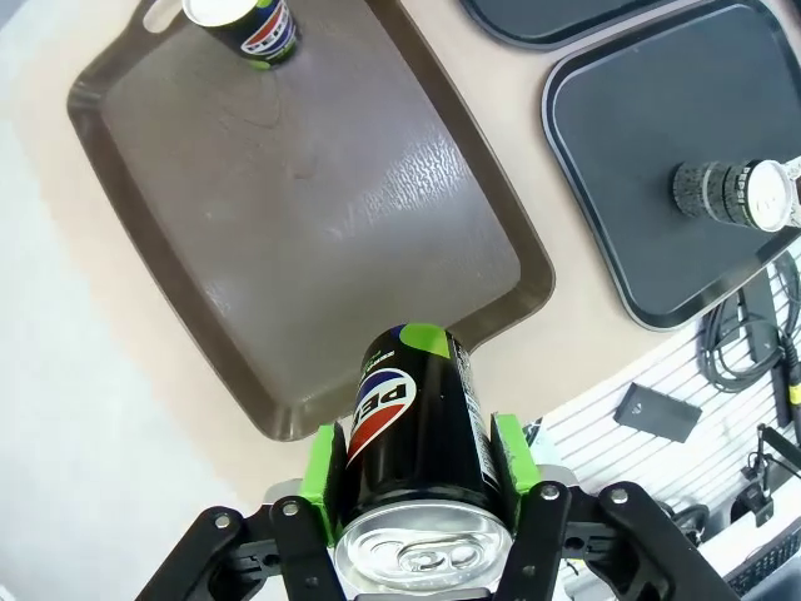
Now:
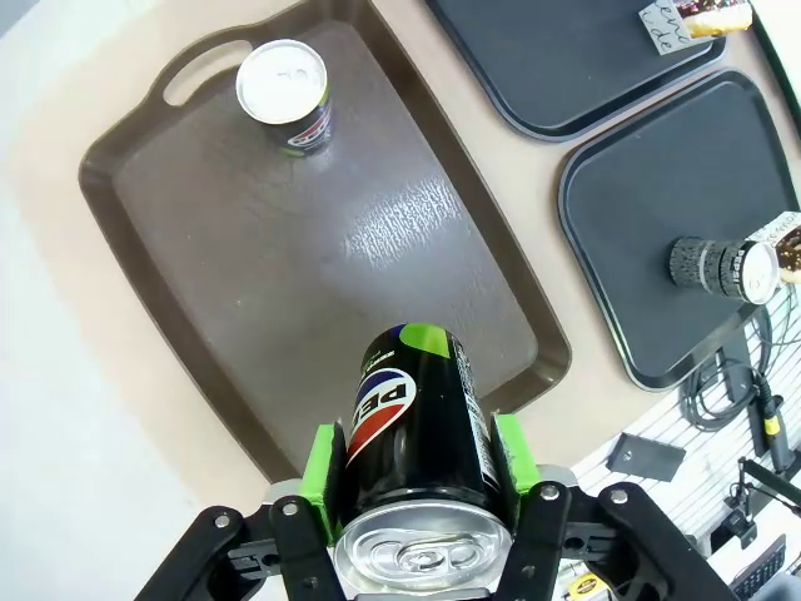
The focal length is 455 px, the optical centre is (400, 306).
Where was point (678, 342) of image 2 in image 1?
[686, 279]
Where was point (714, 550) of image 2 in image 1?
[730, 521]
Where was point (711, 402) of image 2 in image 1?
[732, 360]
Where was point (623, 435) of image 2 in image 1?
[633, 385]
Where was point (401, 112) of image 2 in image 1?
[371, 23]
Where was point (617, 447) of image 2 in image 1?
[626, 398]
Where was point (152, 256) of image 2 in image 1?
[132, 174]
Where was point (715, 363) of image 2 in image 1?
[736, 317]
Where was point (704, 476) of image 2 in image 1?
[721, 441]
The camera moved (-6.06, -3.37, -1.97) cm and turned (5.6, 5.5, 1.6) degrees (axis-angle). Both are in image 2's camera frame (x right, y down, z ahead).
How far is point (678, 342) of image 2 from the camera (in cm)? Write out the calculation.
In image 1: (686, 279)
Lens distortion: too large to triangulate
Depth by eye ≈ 42.2 cm
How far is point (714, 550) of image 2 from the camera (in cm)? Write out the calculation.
In image 1: (730, 521)
Lens distortion: too large to triangulate
Depth by eye ≈ 67.8 cm
